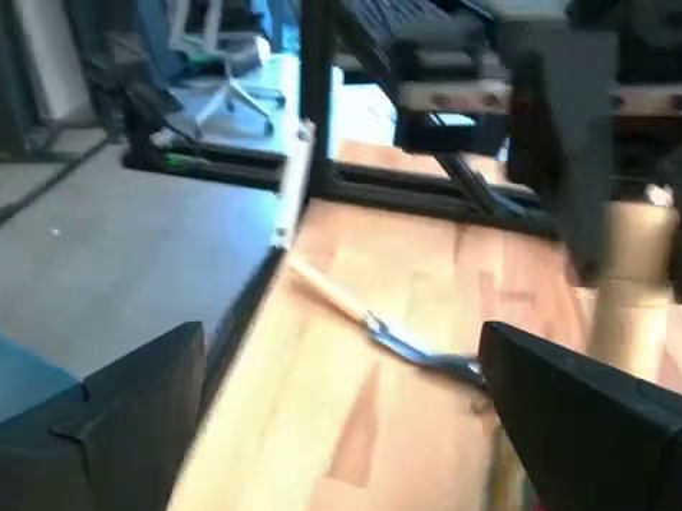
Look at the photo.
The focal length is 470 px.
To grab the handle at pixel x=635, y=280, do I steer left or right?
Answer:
right
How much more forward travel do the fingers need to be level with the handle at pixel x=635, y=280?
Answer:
approximately 2.6 cm
